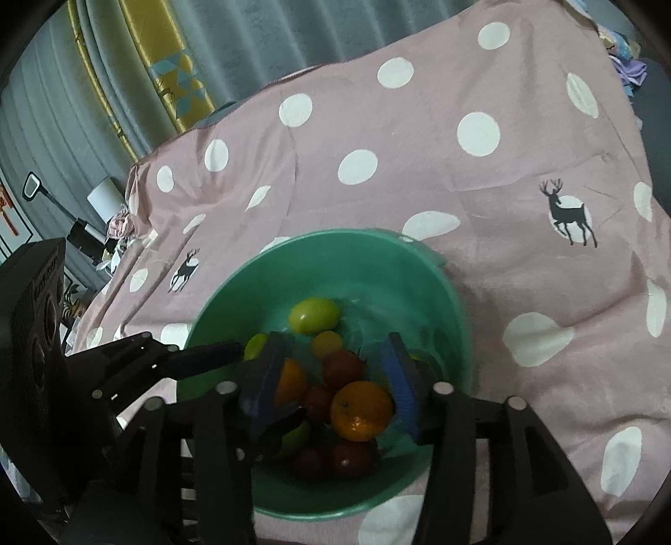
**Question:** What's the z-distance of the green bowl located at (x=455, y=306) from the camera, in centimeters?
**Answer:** 12.9cm.

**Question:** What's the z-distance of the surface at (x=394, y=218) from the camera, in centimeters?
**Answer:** 31.1cm.

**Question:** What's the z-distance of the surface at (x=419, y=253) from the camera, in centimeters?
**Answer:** 16.2cm.

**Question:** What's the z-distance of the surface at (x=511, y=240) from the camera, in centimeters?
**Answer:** 23.4cm.

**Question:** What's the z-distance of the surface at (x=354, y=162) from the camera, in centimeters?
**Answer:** 39.7cm.

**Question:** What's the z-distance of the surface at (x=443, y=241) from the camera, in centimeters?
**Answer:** 25.6cm.

